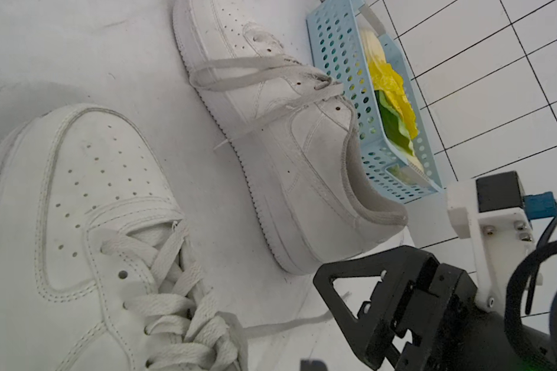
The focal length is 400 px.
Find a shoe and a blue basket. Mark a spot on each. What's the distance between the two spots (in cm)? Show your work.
Shoe: at (281, 111), depth ≈ 31.7 cm
Blue basket: at (332, 25), depth ≈ 56.9 cm
Gap across the image ≈ 16.7 cm
Depth gap = 56.9 - 31.7 = 25.2 cm
Straight-line distance = √(gap across the image² + depth gap²) = √(16.7² + 25.2²) = 30.2 cm
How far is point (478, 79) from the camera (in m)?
0.642
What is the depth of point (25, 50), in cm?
24.5
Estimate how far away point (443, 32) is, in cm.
66.8
